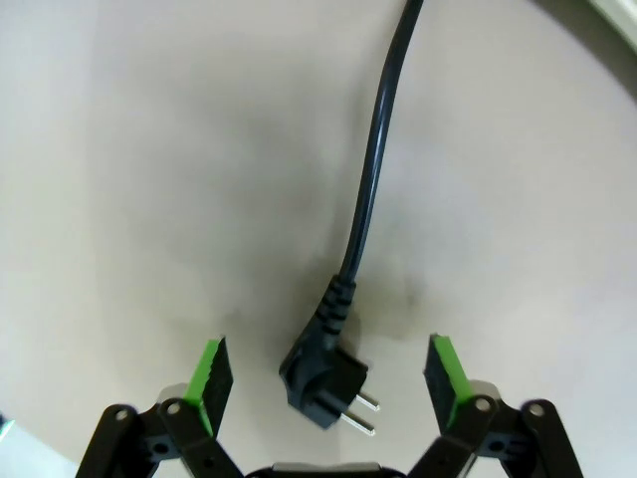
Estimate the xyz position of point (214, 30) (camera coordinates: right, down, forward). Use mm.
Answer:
(-44, -91, 130)

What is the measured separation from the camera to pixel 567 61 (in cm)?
13.2

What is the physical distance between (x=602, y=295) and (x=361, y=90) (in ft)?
0.59

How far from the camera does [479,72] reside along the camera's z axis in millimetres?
135

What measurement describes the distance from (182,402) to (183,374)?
85mm

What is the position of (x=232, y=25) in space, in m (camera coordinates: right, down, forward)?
(-0.037, -0.093, 0.130)

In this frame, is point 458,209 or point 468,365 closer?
point 458,209

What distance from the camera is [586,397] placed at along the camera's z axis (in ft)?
0.62

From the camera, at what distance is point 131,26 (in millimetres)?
127

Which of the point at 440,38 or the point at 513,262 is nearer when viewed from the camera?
the point at 440,38

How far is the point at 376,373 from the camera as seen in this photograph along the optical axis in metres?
0.17

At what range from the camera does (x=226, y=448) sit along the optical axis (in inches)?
7.41

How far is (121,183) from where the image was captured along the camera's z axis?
0.15 m

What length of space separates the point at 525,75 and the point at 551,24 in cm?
3.7

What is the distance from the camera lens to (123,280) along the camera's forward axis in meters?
0.16

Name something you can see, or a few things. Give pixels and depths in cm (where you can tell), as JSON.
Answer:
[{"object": "cable", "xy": [373, 169]}, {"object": "table", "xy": [118, 179], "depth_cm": 14.6}, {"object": "plug", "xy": [320, 383], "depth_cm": 14.3}]

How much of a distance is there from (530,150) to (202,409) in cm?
17.0
